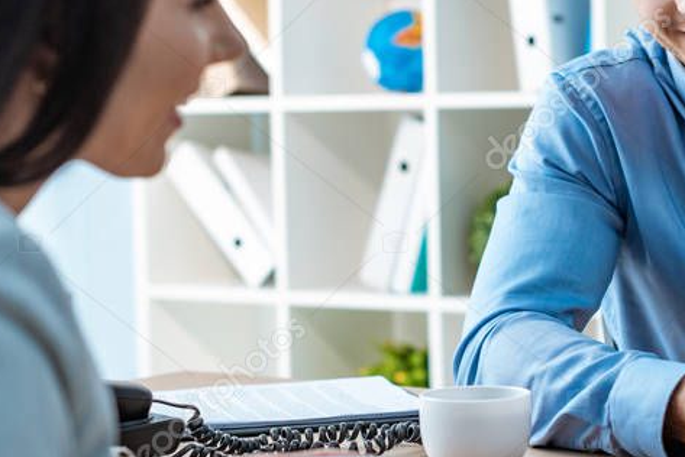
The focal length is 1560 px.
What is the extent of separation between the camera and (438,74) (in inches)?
119

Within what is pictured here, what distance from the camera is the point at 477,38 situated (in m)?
3.12

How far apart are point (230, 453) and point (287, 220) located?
1865mm

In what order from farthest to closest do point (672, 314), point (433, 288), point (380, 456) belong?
point (433, 288), point (672, 314), point (380, 456)

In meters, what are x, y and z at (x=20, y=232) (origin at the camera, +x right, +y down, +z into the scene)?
(-0.17, 0.00, 0.85)

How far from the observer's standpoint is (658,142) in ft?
5.53

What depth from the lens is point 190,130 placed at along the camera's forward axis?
139 inches

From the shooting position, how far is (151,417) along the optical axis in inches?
58.1

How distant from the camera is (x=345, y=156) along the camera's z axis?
3.37m

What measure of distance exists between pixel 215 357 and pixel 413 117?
0.78m

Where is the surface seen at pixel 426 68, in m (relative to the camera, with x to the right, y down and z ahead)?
(0.16, -0.31, 3.04)

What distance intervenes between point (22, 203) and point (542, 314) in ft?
2.39

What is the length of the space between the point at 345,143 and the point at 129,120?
239 cm

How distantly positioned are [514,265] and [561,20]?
4.36ft

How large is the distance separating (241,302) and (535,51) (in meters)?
0.96

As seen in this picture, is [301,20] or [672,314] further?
[301,20]

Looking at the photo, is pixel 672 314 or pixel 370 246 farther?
pixel 370 246

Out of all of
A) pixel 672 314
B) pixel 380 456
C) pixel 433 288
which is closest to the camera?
pixel 380 456

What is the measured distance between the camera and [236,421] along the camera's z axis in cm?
149

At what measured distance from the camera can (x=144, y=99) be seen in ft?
3.27

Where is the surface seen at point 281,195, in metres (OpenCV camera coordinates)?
(-0.13, -0.07, 3.27)

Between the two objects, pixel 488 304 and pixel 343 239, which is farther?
pixel 343 239

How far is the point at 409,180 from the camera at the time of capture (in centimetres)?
317
